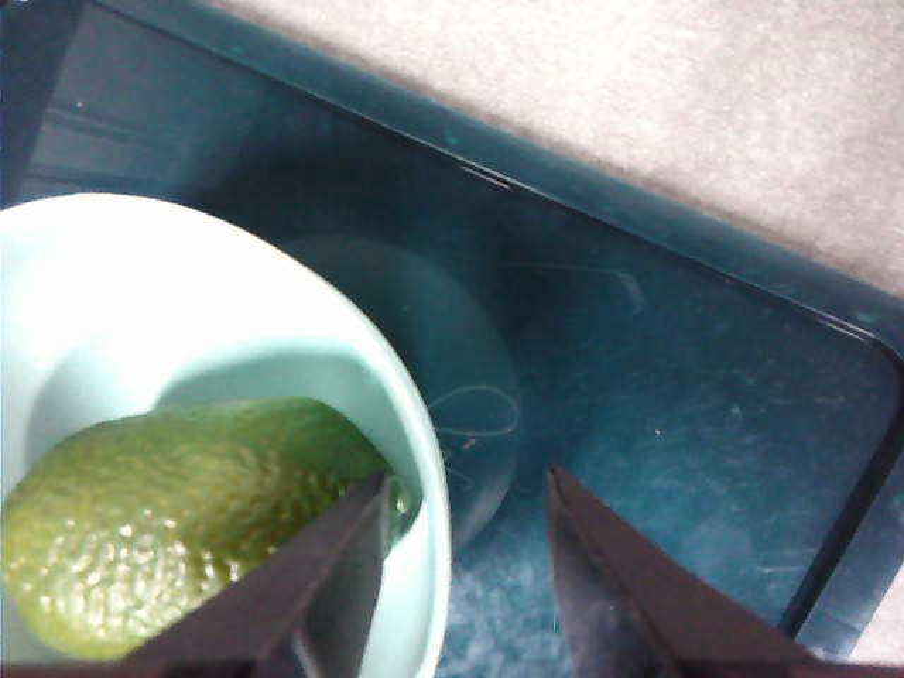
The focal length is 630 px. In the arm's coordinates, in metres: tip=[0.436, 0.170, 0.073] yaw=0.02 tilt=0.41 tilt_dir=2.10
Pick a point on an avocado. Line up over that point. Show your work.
Avocado: at (171, 524)
Where the gripper would land: (468, 490)
Offset right in the picture ~ -0.051 m
Offset up in the picture ~ -0.006 m
Picture right, in the arm's axes = (cos(yaw), sin(yaw)) = (cos(0.02), sin(0.02)) = (1.000, 0.020)
Picture up, in the arm's axes = (-sin(yaw), cos(yaw)) = (-0.020, 1.000)
Move = offset right * picture right + offset up * picture up = -0.051 * (1.000, 0.020) + (-0.006) * (-0.020, 1.000) = (-0.051, -0.007) m
Target = tip + move = (0.436, 0.170) + (-0.051, -0.007) = (0.385, 0.163) m
Distance to move = sqrt((-0.051)**2 + (-0.007)**2) = 0.051 m
Already lined up (within 0.02 m)? 0.051 >= 0.02, so no
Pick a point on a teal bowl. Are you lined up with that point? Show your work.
Teal bowl: at (143, 312)
Where the gripper would land: (468, 490)
Offset right in the picture ~ -0.081 m
Offset up in the picture ~ 0.034 m
Picture right, in the arm's axes = (cos(yaw), sin(yaw)) = (cos(0.02), sin(0.02)) = (1.000, 0.020)
Picture up, in the arm's axes = (-sin(yaw), cos(yaw)) = (-0.020, 1.000)
Move = offset right * picture right + offset up * picture up = -0.081 * (1.000, 0.020) + 0.034 * (-0.020, 1.000) = (-0.082, 0.032) m
Target = tip + move = (0.436, 0.170) + (-0.082, 0.032) = (0.354, 0.202) m
Distance to move = sqrt((-0.082)**2 + 0.032**2) = 0.088 m
Lined up (within 0.02 m)? 0.088 >= 0.02, so no
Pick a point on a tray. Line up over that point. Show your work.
Tray: at (636, 355)
Where the gripper would land: (468, 490)
Offset right in the picture ~ 0.034 m
Offset up in the picture ~ 0.025 m
Picture right, in the arm's axes = (cos(yaw), sin(yaw)) = (cos(0.02), sin(0.02)) = (1.000, 0.020)
Picture up, in the arm's axes = (-sin(yaw), cos(yaw)) = (-0.020, 1.000)
Move = offset right * picture right + offset up * picture up = 0.034 * (1.000, 0.020) + 0.025 * (-0.020, 1.000) = (0.034, 0.026) m
Target = tip + move = (0.436, 0.170) + (0.034, 0.026) = (0.470, 0.196) m
Distance to move = sqrt(0.034**2 + 0.026**2) = 0.043 m
Already lined up (within 0.02 m)? 0.043 >= 0.02, so no
